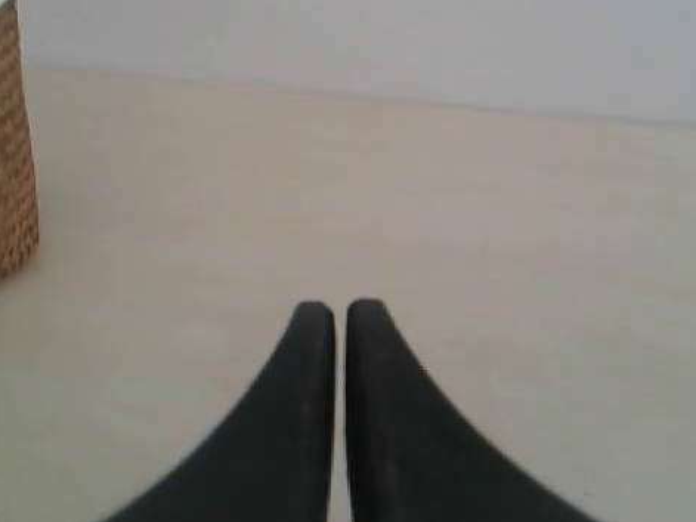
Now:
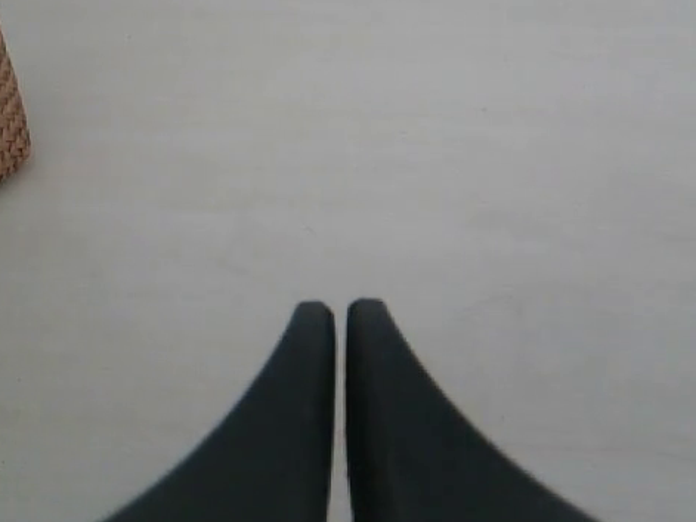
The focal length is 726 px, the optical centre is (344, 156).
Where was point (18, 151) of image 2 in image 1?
[26, 248]
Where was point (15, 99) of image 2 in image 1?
[31, 199]
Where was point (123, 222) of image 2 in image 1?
[118, 331]
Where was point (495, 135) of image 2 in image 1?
[484, 280]
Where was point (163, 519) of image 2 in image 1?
on the gripper
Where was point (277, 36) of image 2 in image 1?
[284, 158]
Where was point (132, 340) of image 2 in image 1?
[113, 456]
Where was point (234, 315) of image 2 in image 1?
hidden
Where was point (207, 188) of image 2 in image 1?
[203, 304]
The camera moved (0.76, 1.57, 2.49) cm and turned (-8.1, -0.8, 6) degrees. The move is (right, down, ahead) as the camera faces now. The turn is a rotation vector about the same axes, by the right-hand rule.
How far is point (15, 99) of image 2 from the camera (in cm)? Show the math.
Same point in image 1: (31, 199)
Lens distortion: small
With the camera's turn undone = (31, 199) rotated by (8.1, 0.8, -6) degrees = (44, 128)
Disparity in x = 44 − 15 = 29 px
Pixels from centre = 44 − 344 = -300 px
Depth = (focal length × move right − pixels from centre × move ahead) / disparity = (726 × 0.76 − (-300) × 2.49) / 29 = (551.76 − (-747)) / 29 = 1298.76 / 29 = 44.8 cm
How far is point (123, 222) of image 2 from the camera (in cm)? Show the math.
Same point in image 1: (118, 331)
Lens distortion: small
With the camera's turn undone = (118, 331) rotated by (8.1, 0.8, -6) degrees = (148, 246)
Disparity in x = 148 − 123 = 25 px
Pixels from centre = 148 − 344 = -196 px
Depth = (focal length × move right − pixels from centre × move ahead) / disparity = (726 × 0.76 − (-196) × 2.49) / 25 = (551.76 − (-488.04)) / 25 = 1039.8 / 25 = 41.6 cm
